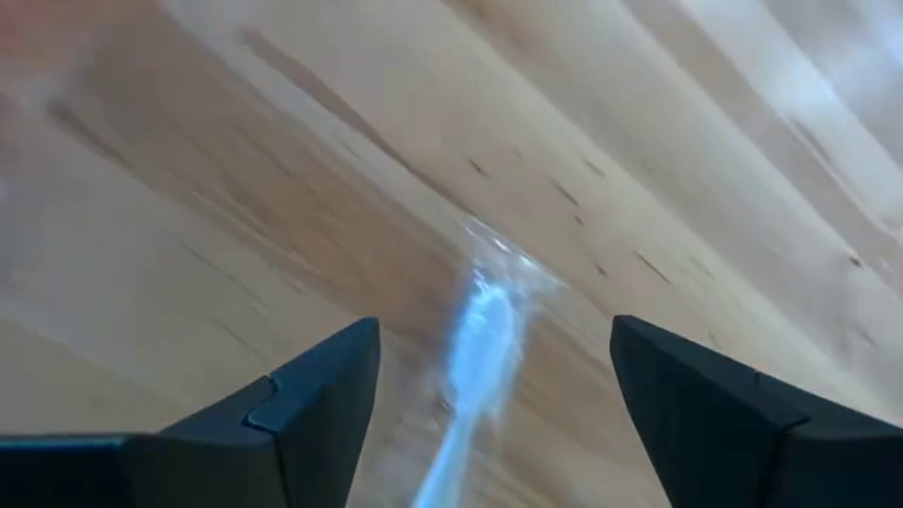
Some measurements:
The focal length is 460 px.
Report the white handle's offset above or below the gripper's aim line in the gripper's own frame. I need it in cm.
You need 5.5 cm down.

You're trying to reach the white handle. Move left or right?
For the white handle, it's left.

